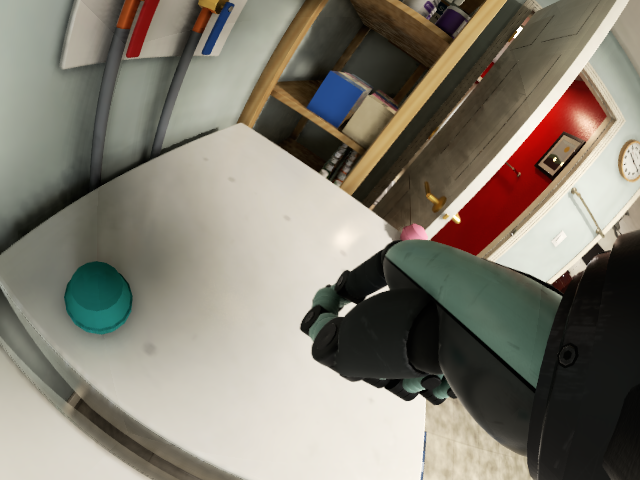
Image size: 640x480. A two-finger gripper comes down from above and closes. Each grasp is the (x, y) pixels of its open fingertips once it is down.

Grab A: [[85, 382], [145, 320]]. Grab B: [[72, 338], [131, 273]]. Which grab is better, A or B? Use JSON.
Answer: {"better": "B", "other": "misses"}

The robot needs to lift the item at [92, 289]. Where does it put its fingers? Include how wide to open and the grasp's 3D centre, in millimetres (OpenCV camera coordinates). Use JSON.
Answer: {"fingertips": [[54, 307], [143, 297]], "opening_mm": 87, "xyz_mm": [-190, 54, 189]}

